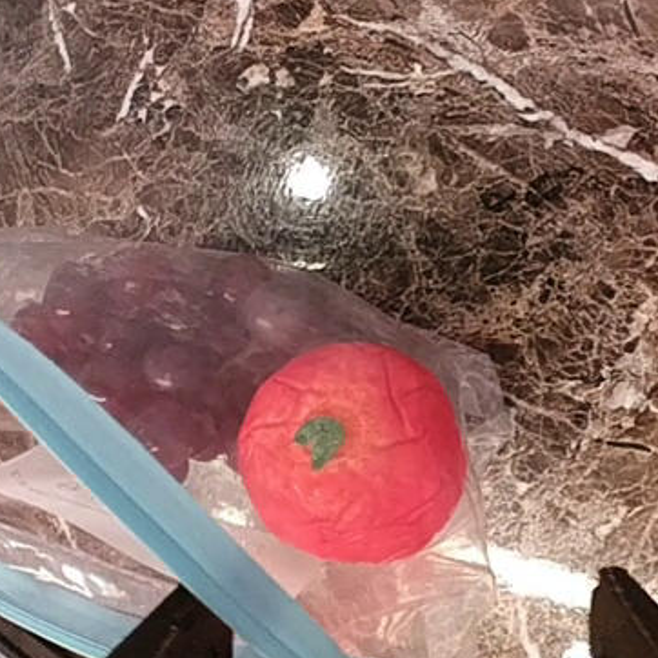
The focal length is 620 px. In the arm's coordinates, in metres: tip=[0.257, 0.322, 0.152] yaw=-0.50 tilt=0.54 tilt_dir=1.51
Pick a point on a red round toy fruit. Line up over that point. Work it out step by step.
Red round toy fruit: at (375, 484)
Spot straight below the gripper: (504, 436)
Error right in the image: about -0.022 m
Error up in the image: about 0.005 m, after correcting for the viewing angle (in raw pixels, the point is below the landing spot)
Image right, in the arm's axes = (cos(yaw), sin(yaw)) = (cos(-0.50), sin(-0.50)) = (0.878, -0.479)
Image up, in the arm's axes = (-sin(yaw), cos(yaw)) = (0.479, 0.878)
Move = error right * image right + error up * image up = -0.022 * (0.878, -0.479) + 0.005 * (0.479, 0.878) = (-0.017, 0.015) m
Goal = tip + move = (0.257, 0.322) + (-0.017, 0.015) = (0.240, 0.337) m
Distance to move = sqrt((-0.017)^2 + 0.015^2) = 0.023 m
Lined up before moving (within 0.02 m)? 0.023 >= 0.02, so no
